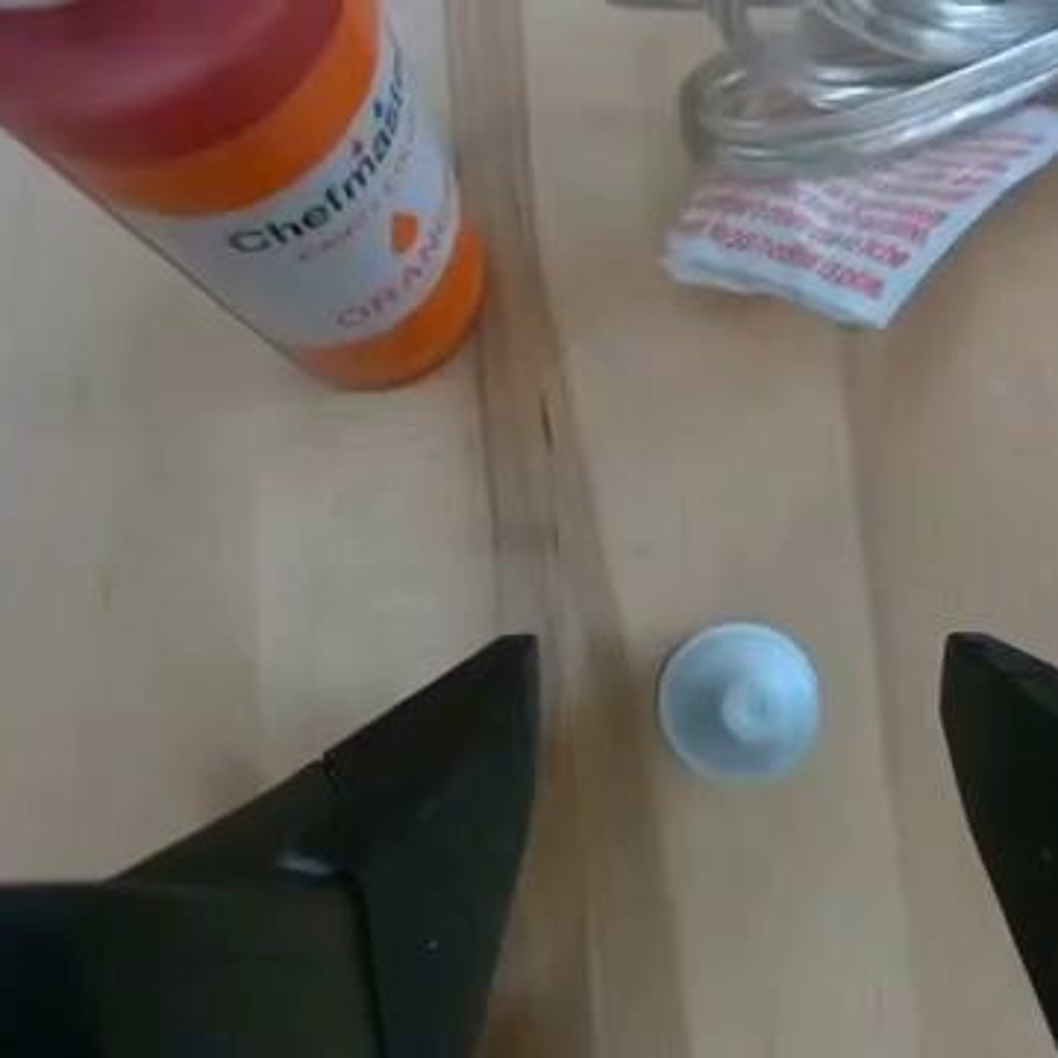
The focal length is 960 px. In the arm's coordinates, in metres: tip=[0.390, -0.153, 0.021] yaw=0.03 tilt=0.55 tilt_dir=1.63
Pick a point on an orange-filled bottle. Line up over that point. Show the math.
Orange-filled bottle: at (221, 113)
Where the gripper would land: (748, 691)
Gap right in the image ≈ -0.046 m
Gap up in the image ≈ 0.043 m
Image right, in the arm's axes = (cos(yaw), sin(yaw)) = (cos(0.03), sin(0.03)) = (1.000, 0.030)
Image up, in the arm's axes = (-sin(yaw), cos(yaw)) = (-0.030, 1.000)
Move = gap right * image right + gap up * image up = -0.046 * (1.000, 0.030) + 0.043 * (-0.030, 1.000) = (-0.047, 0.042) m
Goal = tip + move = (0.390, -0.153) + (-0.047, 0.042) = (0.343, -0.111) m
Distance to move = sqrt((-0.047)^2 + 0.042^2) = 0.063 m
Lined up before the move (within 0.02 m)? 0.063 >= 0.02, so no
